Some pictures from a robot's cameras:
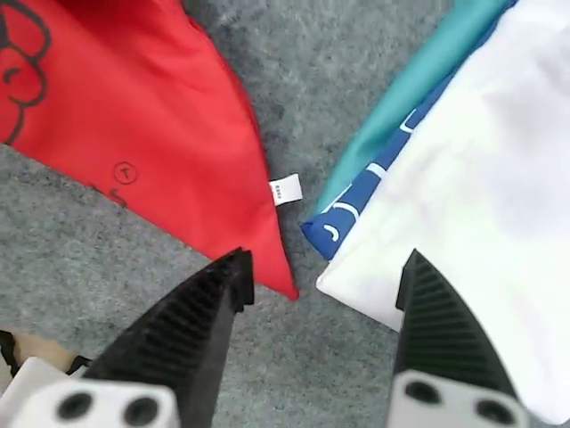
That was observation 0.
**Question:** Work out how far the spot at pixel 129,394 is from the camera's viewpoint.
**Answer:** It's about 7.4 centimetres away.

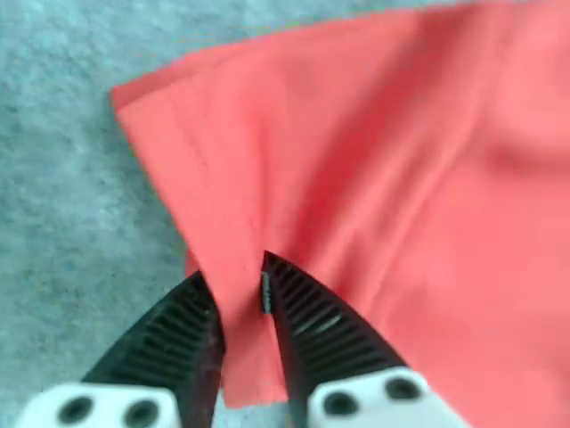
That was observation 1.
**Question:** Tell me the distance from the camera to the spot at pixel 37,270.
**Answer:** It's 13.9 centimetres away.

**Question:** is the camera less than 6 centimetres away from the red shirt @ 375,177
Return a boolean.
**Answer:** false

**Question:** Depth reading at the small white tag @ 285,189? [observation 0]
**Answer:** 22.2 centimetres.

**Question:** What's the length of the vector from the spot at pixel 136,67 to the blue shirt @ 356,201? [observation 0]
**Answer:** Best guess: 12.4 centimetres.

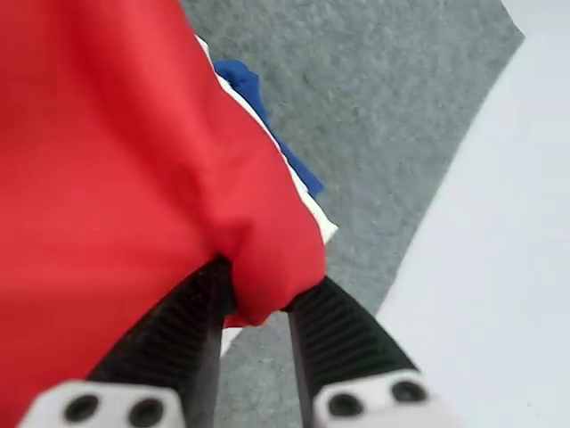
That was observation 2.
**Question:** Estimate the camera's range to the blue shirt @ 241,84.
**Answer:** Roughly 26.5 centimetres.

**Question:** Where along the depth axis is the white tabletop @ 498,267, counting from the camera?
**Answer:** About 38.7 centimetres.

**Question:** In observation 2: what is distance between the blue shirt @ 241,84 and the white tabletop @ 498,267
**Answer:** Roughly 29.7 centimetres.

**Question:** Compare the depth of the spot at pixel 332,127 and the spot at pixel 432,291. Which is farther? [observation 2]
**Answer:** The spot at pixel 432,291, by depth.

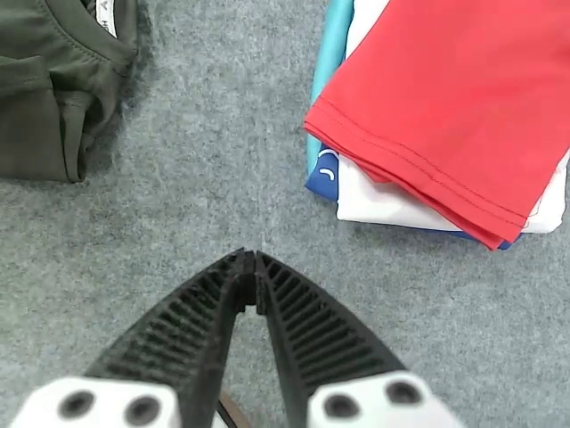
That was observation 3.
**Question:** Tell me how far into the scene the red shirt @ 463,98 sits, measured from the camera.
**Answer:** It's roughly 25.2 centimetres from the lens.

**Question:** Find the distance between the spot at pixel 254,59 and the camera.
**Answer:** That's 29.4 centimetres.

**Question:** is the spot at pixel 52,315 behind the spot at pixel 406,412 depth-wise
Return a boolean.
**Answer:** true

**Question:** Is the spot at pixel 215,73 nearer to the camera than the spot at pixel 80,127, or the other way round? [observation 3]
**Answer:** Going with the spot at pixel 80,127.

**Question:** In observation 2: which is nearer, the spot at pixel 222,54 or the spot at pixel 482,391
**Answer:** The spot at pixel 222,54 is nearer.

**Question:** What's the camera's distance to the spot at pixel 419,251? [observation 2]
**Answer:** Looks like 44.5 centimetres.

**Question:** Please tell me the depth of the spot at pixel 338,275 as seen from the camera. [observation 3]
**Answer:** It's about 29.8 centimetres away.

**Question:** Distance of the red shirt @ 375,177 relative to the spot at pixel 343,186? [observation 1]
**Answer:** About 1.1 centimetres.

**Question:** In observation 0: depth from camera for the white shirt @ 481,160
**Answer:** Approximately 18.8 centimetres.

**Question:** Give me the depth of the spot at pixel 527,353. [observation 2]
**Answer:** It's 33.7 centimetres away.

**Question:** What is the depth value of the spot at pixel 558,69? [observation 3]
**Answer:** 25.2 centimetres.

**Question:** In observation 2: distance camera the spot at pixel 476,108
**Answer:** 46.2 centimetres, roughly.

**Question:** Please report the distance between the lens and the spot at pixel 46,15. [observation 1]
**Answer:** 10.5 centimetres.

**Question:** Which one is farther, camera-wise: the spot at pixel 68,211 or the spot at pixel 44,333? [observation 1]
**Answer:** the spot at pixel 44,333

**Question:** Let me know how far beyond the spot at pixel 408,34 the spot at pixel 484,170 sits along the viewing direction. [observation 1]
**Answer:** Roughly 2.2 centimetres.

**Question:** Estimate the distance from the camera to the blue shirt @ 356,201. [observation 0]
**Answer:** The blue shirt @ 356,201 sits about 20.3 centimetres away.

